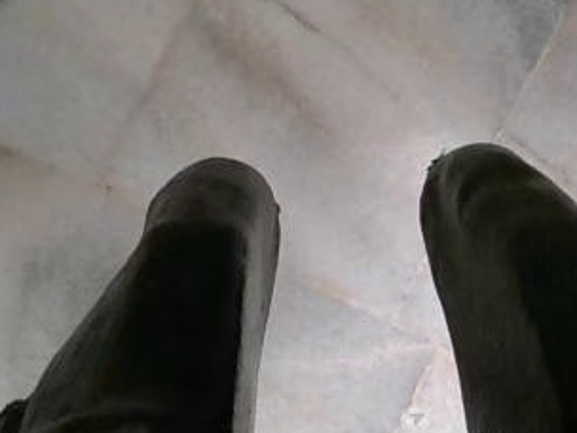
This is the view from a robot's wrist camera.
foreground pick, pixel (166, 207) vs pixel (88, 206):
Pixel (166, 207).
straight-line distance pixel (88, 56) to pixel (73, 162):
0.089 metres.
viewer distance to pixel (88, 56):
0.653 metres.
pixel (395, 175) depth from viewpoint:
0.655 metres.
